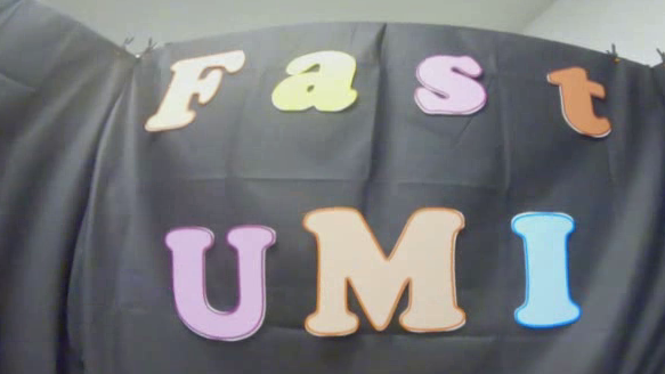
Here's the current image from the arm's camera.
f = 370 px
Query: quick check: the point at x=295, y=66 or the point at x=306, y=196 closer to cam?
Result: The point at x=306, y=196
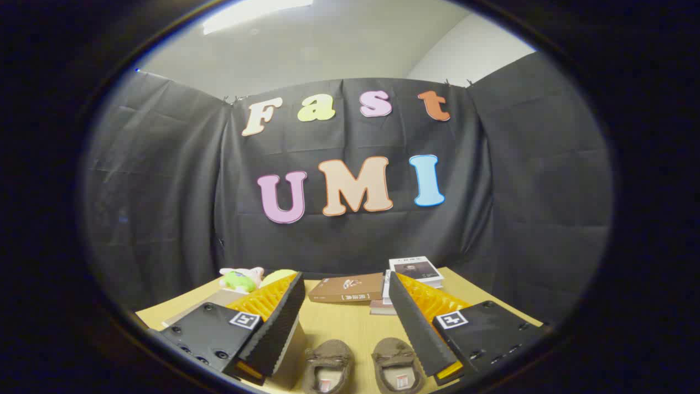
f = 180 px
Query: quick check: the point at x=245, y=316 or the point at x=211, y=255 closer to cam?
Result: The point at x=245, y=316
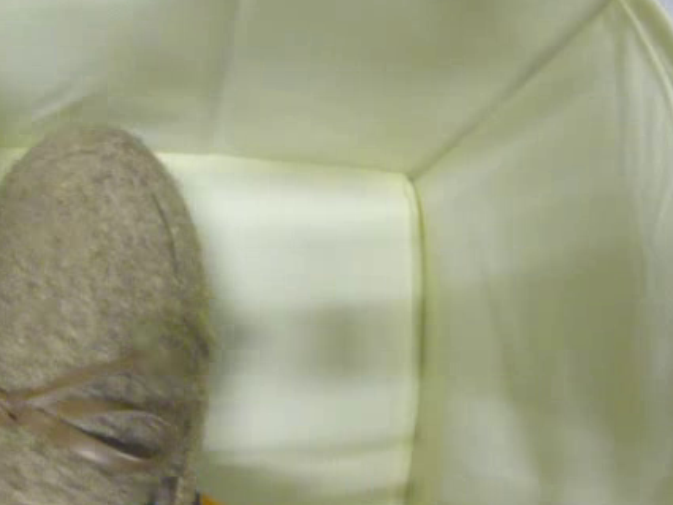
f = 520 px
Query: quick check: the point at x=339, y=334 or the point at x=30, y=364 closer to cam?
Result: The point at x=30, y=364
